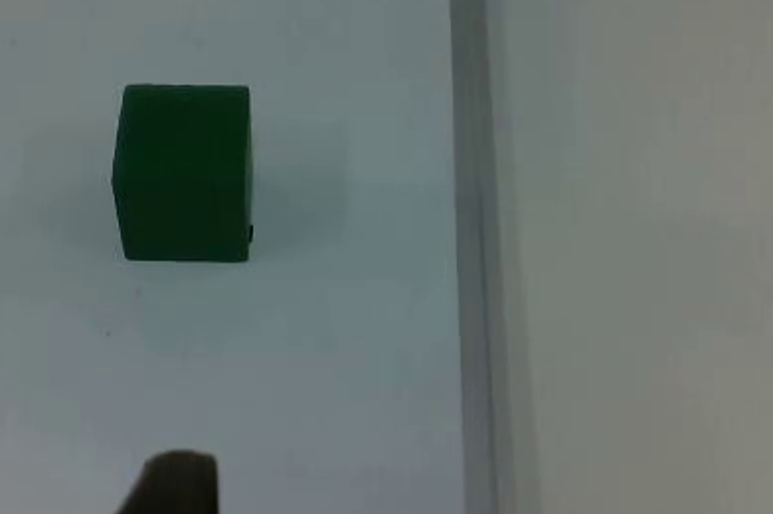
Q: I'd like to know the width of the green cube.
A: approximately 2.0 inches
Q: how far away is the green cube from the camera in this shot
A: approximately 16.8 inches
